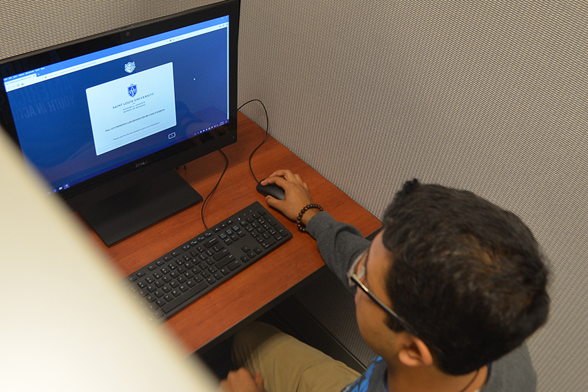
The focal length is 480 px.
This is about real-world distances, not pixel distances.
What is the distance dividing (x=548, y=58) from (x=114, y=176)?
87cm

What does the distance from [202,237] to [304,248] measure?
232mm

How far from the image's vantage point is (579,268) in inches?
36.5

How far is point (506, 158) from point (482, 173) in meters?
0.06

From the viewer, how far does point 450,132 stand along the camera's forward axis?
3.27 ft

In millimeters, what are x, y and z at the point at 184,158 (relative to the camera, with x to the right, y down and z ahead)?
(-263, -90, 1153)

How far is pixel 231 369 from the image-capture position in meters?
1.47

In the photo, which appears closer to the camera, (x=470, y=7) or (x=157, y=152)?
(x=470, y=7)

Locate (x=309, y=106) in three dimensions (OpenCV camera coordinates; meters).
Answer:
(0.04, -0.23, 1.26)

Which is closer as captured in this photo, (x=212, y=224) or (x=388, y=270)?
(x=388, y=270)

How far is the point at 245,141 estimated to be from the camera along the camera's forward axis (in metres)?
1.38

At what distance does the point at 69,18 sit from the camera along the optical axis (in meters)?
0.97

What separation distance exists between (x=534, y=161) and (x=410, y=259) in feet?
1.32

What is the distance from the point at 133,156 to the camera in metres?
1.06

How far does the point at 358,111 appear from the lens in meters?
1.14

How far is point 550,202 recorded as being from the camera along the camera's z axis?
0.91 m

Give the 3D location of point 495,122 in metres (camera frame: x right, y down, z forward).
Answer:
(0.38, -0.14, 0.92)

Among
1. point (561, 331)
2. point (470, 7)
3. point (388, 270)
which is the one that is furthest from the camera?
point (561, 331)

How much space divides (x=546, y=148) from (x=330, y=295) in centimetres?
81

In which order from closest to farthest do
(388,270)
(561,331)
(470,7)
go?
(388,270)
(470,7)
(561,331)

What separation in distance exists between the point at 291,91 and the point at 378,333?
0.74 meters

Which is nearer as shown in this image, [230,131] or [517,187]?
[517,187]

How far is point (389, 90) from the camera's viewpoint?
1059mm
